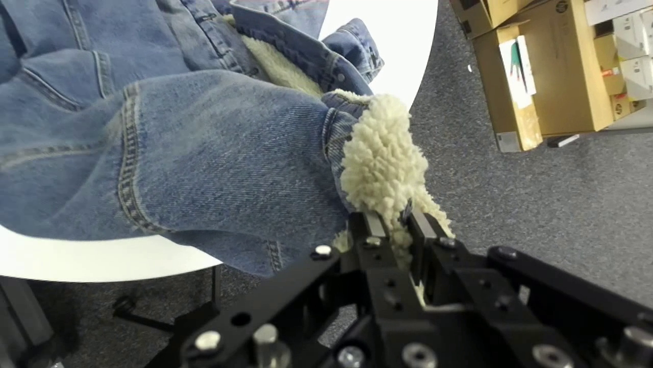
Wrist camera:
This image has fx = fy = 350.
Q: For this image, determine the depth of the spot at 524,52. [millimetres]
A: The depth is 1692 millimetres.
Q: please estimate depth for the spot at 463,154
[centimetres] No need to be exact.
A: I'd estimate 178 centimetres.
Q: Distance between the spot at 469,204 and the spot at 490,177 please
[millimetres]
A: About 203 millimetres, straight-line.
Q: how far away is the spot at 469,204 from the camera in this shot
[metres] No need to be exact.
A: The spot at 469,204 sits about 1.81 metres away.
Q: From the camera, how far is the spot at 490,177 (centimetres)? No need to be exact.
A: The camera is 186 centimetres from the spot at 490,177.
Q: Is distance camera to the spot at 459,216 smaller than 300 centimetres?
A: yes
